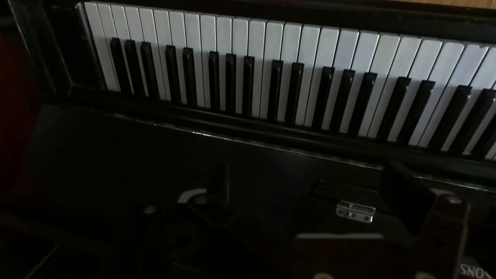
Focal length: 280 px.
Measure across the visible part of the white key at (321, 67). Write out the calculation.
True span ≈ 14.3 cm
Opposite edges: (310, 125), (330, 27)
Span in the image = √((330 - 310)² + (125 - 27)²) = 100 px
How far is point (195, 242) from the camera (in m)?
0.116
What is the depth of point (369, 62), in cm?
36.4
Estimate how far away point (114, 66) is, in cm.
47.8
